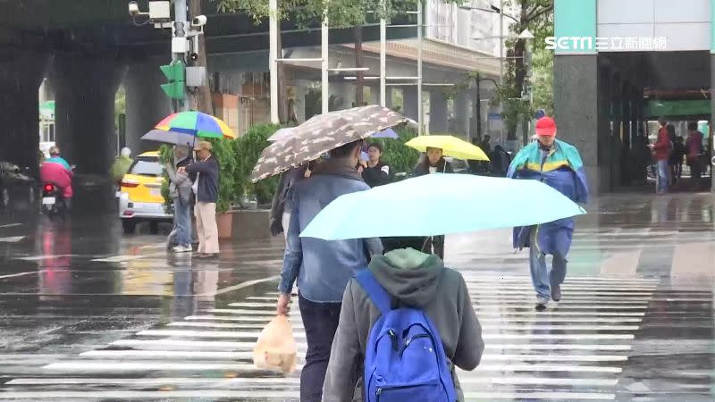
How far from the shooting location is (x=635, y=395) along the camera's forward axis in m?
8.76

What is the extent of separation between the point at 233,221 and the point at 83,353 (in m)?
12.7

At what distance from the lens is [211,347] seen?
11.2 m

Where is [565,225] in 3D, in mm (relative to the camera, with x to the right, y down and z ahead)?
(1991, 236, 12852)

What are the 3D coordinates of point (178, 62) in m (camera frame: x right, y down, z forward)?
(-2.91, -2.24, 21.77)

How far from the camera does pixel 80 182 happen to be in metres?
56.8

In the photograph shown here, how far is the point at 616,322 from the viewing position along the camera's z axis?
12.4 m

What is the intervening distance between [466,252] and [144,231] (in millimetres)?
8962

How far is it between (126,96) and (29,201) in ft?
65.5

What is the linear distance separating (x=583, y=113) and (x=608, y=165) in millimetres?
3821

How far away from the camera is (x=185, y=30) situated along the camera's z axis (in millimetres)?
22266

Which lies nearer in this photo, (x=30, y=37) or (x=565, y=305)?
(x=565, y=305)

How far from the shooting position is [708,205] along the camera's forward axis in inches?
1136

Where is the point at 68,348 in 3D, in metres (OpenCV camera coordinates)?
(-2.41, 1.23, 11.16)

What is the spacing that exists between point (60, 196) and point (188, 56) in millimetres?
9416

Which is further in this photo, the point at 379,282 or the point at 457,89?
the point at 457,89

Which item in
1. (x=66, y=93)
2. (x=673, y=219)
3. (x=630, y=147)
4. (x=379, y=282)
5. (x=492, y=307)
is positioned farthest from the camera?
(x=66, y=93)

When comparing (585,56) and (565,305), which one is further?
(585,56)

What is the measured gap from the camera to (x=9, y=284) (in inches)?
657

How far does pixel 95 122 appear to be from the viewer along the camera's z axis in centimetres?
6259

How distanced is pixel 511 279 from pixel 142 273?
4942 mm

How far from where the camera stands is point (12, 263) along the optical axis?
20000 mm

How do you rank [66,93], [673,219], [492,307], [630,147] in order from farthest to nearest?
[66,93]
[630,147]
[673,219]
[492,307]
